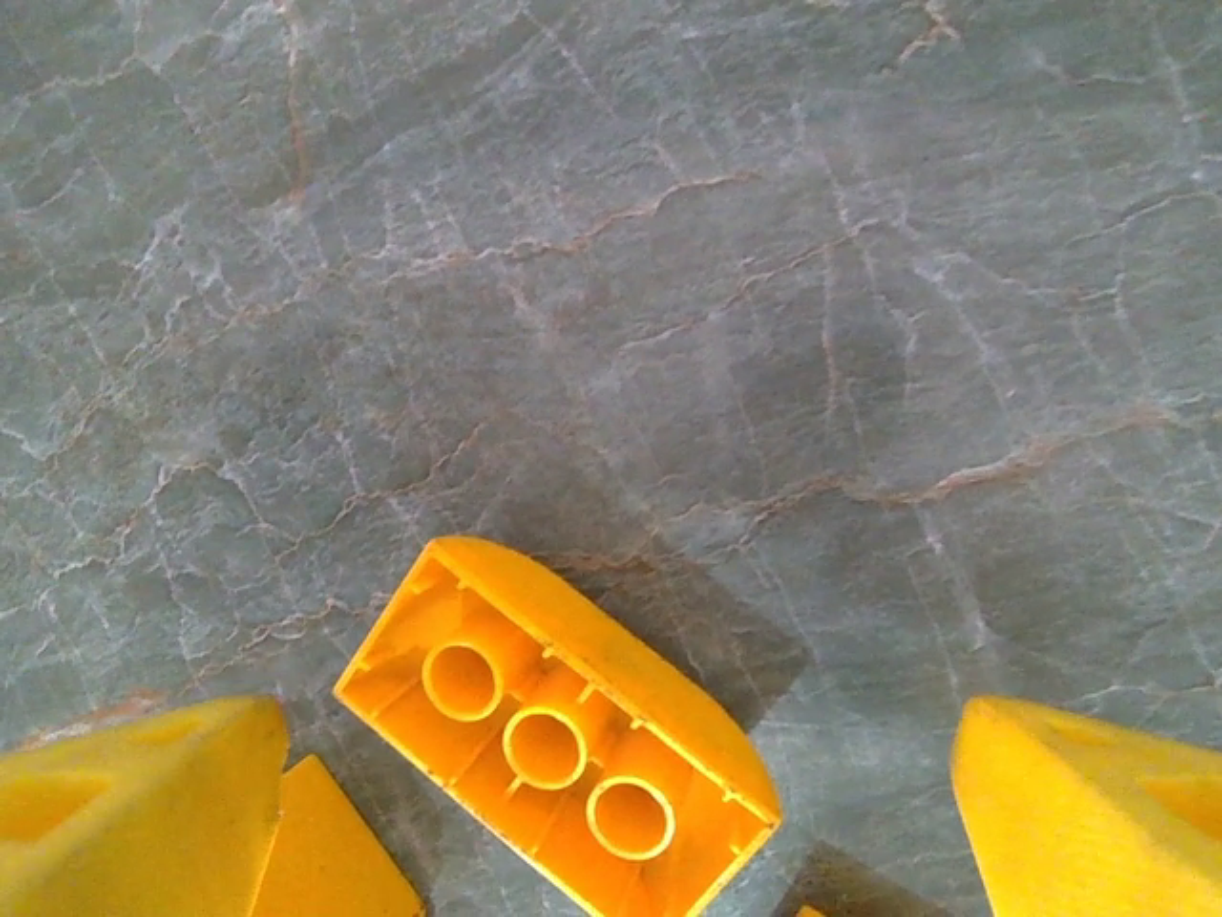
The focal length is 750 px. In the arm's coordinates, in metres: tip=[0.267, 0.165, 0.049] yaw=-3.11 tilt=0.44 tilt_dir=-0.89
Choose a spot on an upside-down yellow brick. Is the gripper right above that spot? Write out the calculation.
Upside-down yellow brick: at (554, 736)
Where the gripper would land: (651, 684)
Gap right in the image ≈ -0.015 m
Gap up in the image ≈ -0.011 m
Image right, in the arm's axes = (cos(yaw), sin(yaw)) = (cos(-3.11), sin(-3.11)) = (-1.000, -0.032)
Image up, in the arm's axes = (-sin(yaw), cos(yaw)) = (0.032, -1.000)
Move = gap right × image right + gap up × image up = -0.015 × (-1.000, -0.032) + (-0.011) × (0.032, -1.000) = (0.015, 0.011) m
Goal = tip + move = (0.267, 0.165) + (0.015, 0.011) = (0.282, 0.176) m
Length of the move = √(0.015² + 0.011²) = 0.019 m
Lined up (within 0.02 m)? 0.019 < 0.02, so yes
